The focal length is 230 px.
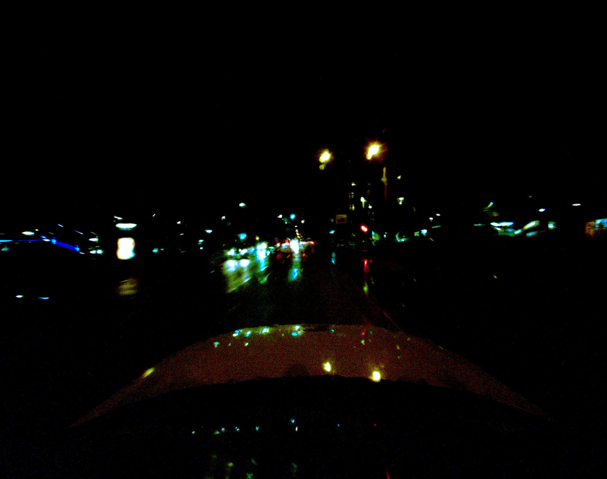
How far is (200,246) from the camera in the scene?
39111mm

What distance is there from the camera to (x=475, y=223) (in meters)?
57.2

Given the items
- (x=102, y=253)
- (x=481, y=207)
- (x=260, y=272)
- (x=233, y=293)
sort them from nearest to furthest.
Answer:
(x=233, y=293)
(x=260, y=272)
(x=102, y=253)
(x=481, y=207)

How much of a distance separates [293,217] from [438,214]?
43.6 meters

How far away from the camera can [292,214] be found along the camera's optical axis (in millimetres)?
38103

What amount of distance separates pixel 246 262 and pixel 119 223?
12.4 m

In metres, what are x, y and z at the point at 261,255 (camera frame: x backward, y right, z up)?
(-27.28, -5.56, -1.99)

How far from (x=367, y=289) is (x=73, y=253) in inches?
1194

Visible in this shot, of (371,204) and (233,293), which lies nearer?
(233,293)

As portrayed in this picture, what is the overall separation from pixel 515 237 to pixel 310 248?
31.2 meters

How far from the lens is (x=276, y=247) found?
90.4 feet

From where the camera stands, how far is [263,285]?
745cm

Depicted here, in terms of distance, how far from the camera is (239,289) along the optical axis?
274 inches

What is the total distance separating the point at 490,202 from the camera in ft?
184

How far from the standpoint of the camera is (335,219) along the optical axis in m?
29.4

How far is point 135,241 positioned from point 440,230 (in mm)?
73180

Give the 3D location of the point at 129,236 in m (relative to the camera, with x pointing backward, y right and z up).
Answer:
(-19.21, -15.11, 0.18)

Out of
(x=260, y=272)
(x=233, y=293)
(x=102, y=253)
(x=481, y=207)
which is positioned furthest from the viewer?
(x=481, y=207)

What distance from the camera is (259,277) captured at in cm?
917

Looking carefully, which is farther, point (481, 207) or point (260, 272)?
point (481, 207)

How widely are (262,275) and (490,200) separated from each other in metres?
67.0

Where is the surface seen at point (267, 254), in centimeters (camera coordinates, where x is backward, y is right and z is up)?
(-2744, -485, -199)

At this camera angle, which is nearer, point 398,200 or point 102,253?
point 102,253
